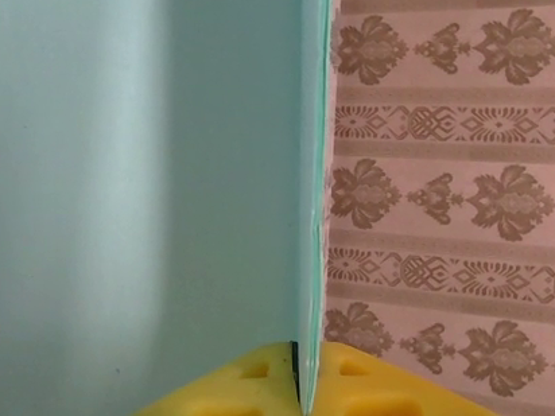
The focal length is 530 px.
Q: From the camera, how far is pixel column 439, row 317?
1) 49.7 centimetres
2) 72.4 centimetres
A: 1
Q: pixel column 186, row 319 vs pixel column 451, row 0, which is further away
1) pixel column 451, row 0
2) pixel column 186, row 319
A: 1
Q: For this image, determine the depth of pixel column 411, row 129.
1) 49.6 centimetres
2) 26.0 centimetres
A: 1
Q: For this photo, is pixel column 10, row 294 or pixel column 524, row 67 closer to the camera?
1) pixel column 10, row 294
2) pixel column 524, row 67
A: 1
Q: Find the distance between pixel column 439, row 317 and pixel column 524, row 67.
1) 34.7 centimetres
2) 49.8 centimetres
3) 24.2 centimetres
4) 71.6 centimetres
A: 3
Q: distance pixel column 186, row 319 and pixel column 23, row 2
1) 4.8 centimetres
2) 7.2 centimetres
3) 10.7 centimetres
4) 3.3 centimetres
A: 3
